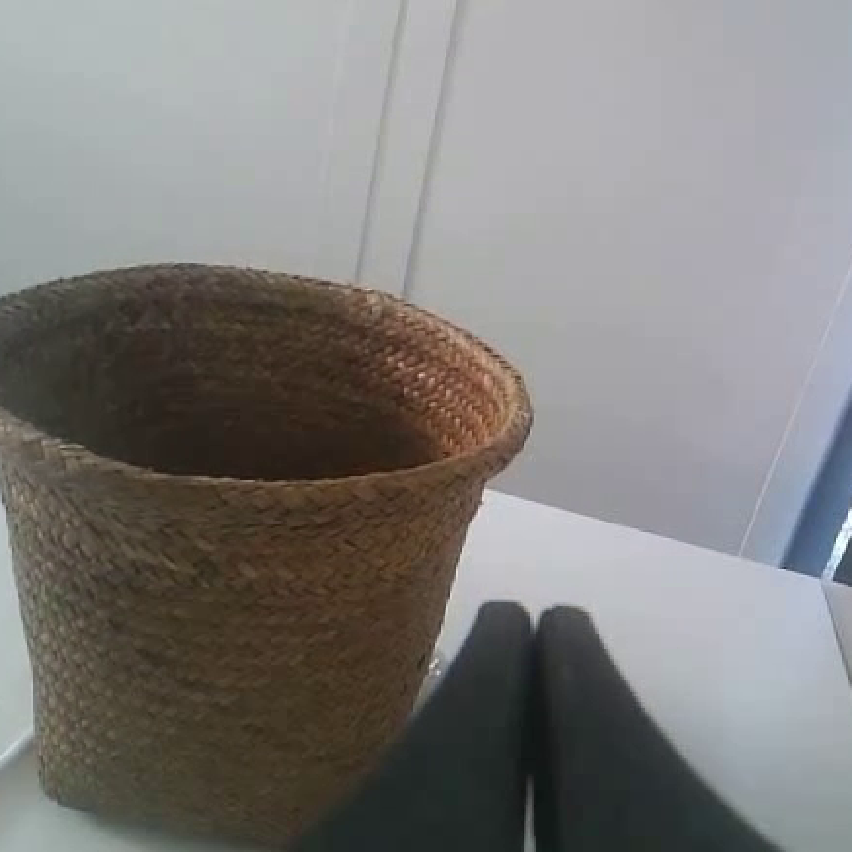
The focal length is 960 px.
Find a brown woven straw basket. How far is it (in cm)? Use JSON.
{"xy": [244, 461], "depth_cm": 61.8}
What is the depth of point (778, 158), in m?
1.140
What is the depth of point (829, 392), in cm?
125.1
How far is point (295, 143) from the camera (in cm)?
119.6
